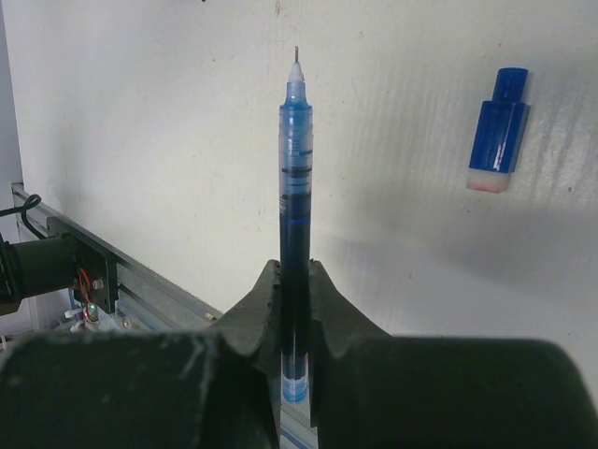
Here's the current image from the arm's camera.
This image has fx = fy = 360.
Q: Can you tell me whether point x=75, y=82 or point x=29, y=72 is closer to the camera? Return JSON.
A: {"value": "point x=75, y=82"}
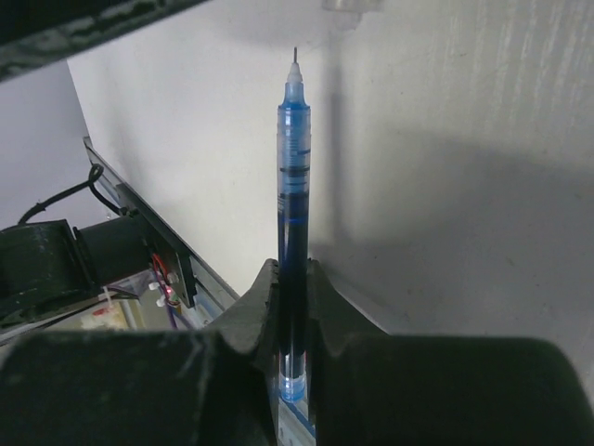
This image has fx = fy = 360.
Q: Can you tell me whether point x=161, y=157 or point x=573, y=157 is closer to the camera? Return JSON.
A: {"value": "point x=573, y=157"}
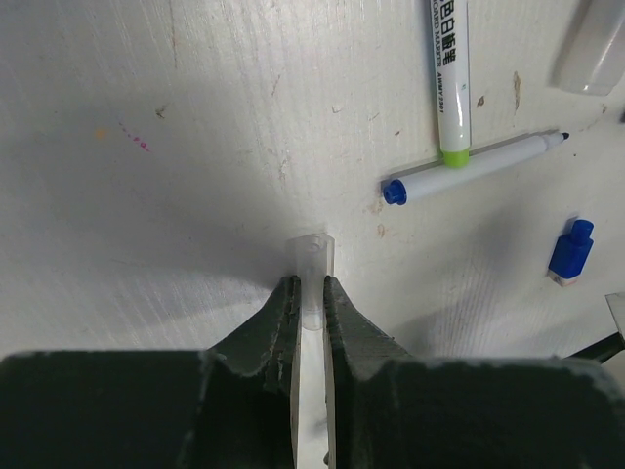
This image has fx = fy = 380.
Q: Can you tell me whether point x=402, y=303 or point x=14, y=341 is closer to the camera? Return JSON.
A: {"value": "point x=14, y=341"}
